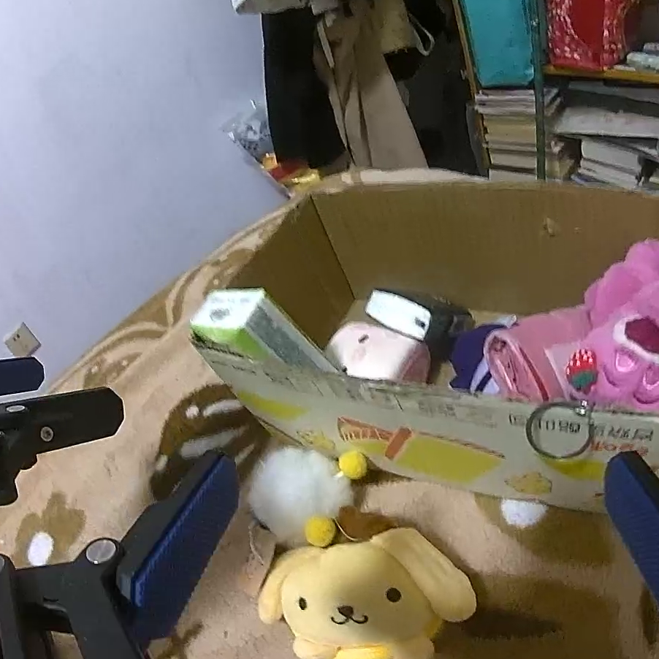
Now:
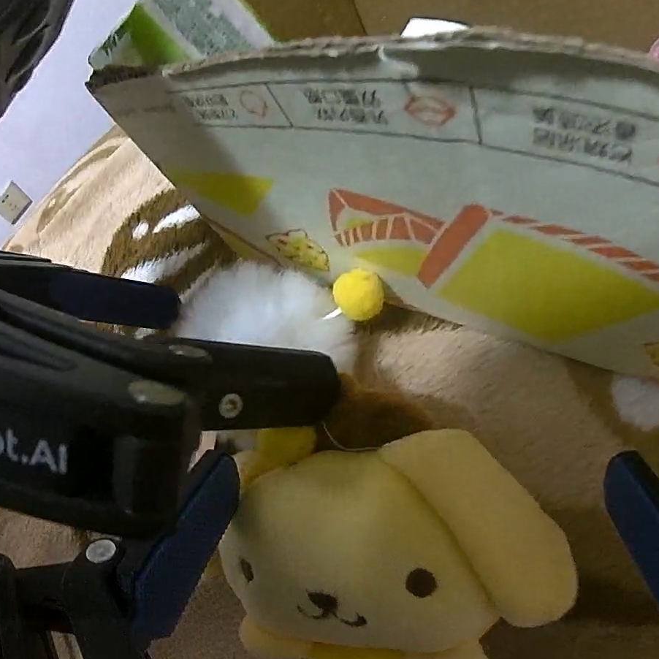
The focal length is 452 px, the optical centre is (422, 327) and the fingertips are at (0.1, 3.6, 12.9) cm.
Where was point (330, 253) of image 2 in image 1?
[336, 442]
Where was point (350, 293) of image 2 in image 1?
[348, 463]
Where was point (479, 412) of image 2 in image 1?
[425, 523]
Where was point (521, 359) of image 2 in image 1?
[447, 494]
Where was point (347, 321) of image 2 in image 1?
[347, 479]
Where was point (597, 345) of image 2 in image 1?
[484, 483]
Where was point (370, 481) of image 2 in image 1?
[365, 552]
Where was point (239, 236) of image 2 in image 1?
[278, 428]
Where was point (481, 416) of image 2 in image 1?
[426, 525]
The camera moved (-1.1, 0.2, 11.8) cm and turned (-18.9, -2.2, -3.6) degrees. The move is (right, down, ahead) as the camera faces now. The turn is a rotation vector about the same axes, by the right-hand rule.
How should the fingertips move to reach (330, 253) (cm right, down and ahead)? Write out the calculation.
Match in image 1: (336, 442)
Lens distortion: too large to triangulate
Depth ≈ 13.8 cm
Right of the camera = (x − centre x) × depth ÷ focal length = (330 − 422) × 13.8 ÷ 452 = -2.8 cm
Down from the camera = (y − centre y) × depth ÷ focal length = (253 − 327) × 13.8 ÷ 452 = -2.3 cm
From the fingertips = (right, down, depth) − fingertips = (-2.8, -2.3, 13.8) − (0.1, 3.6, 12.9) = (-2.9, -5.9, 0.9) cm
Would closing now pinch that exact spot? no
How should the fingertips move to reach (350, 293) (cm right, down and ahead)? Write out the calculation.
Match in image 1: (348, 463)
Lens distortion: too large to triangulate
Depth ≈ 13.8 cm
Right of the camera = (x − centre x) × depth ÷ focal length = (350 − 422) × 13.8 ÷ 452 = -2.2 cm
Down from the camera = (y − centre y) × depth ÷ focal length = (293 − 327) × 13.8 ÷ 452 = -1.0 cm
From the fingertips = (right, down, depth) − fingertips = (-2.2, -1.0, 13.8) − (0.1, 3.6, 12.9) = (-2.3, -4.6, 0.9) cm
Would closing now pinch that exact spot? no
